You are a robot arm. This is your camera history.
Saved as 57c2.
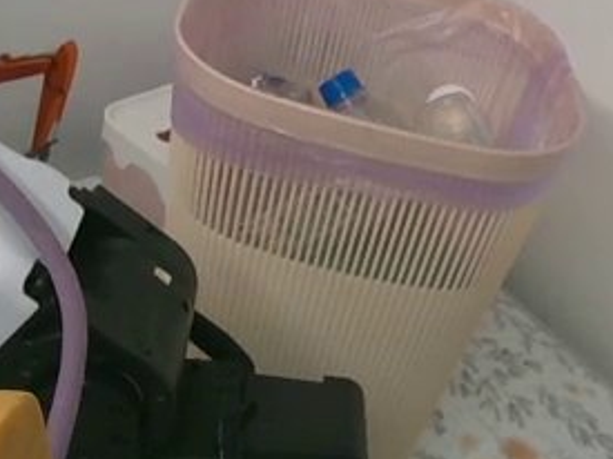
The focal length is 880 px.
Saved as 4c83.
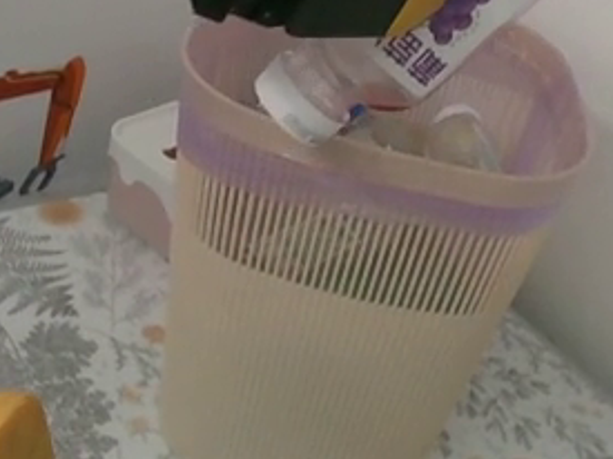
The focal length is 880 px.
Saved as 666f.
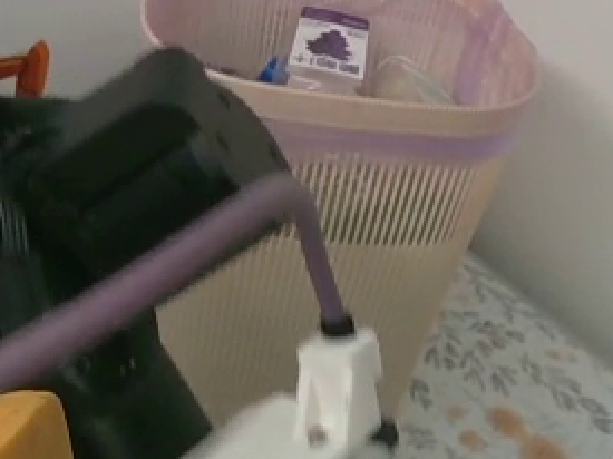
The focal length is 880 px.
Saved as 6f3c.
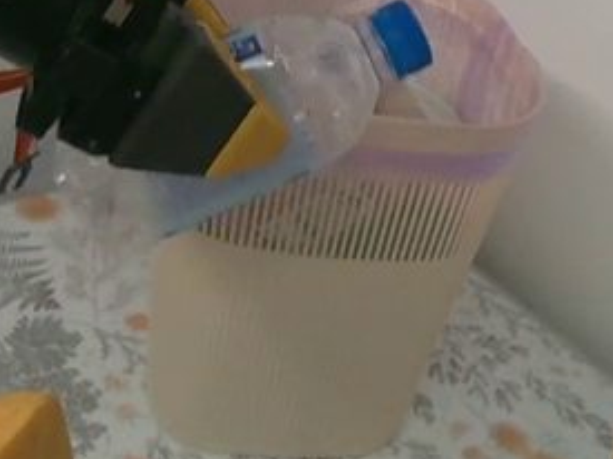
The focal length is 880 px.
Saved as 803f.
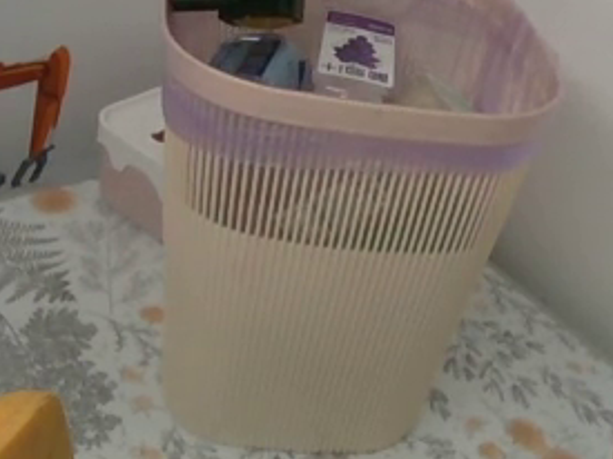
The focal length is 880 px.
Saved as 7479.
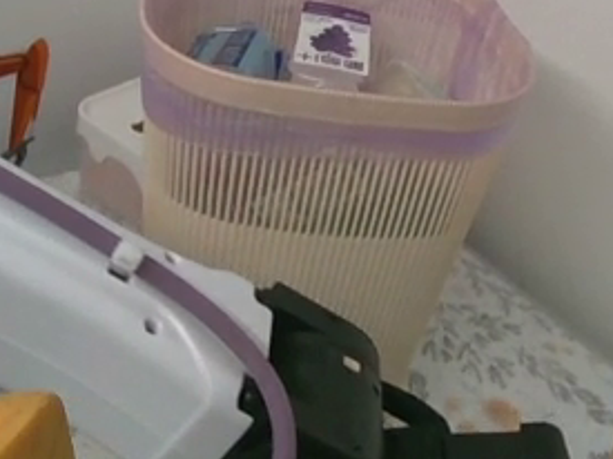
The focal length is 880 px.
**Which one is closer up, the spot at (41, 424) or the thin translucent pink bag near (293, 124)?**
The spot at (41, 424)

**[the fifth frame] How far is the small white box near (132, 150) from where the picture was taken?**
789 mm

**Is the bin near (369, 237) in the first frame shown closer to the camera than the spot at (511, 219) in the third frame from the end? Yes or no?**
Yes

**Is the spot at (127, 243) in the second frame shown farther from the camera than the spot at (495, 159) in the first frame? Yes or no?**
Yes

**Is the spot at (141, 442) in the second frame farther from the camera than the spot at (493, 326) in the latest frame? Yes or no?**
No

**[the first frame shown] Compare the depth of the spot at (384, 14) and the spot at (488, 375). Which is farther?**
The spot at (488, 375)

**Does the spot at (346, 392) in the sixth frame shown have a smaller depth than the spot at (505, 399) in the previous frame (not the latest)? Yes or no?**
Yes

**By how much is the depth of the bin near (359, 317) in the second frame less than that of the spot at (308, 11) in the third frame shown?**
120 mm

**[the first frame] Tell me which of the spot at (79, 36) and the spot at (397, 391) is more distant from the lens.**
The spot at (79, 36)

